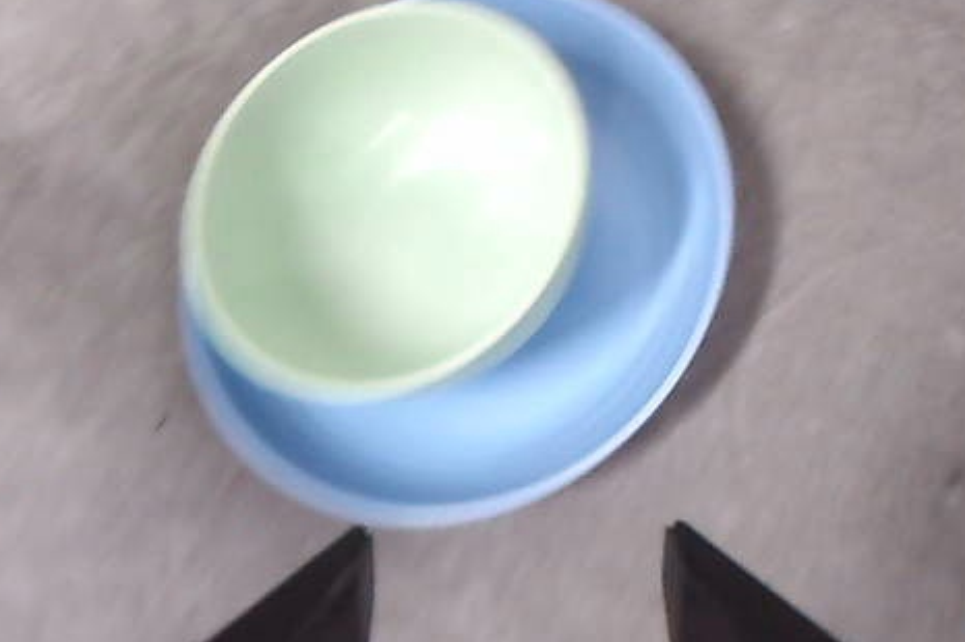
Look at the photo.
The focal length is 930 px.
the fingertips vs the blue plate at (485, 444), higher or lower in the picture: lower
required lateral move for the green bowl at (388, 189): left
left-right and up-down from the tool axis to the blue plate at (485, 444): left 10mm, down 77mm
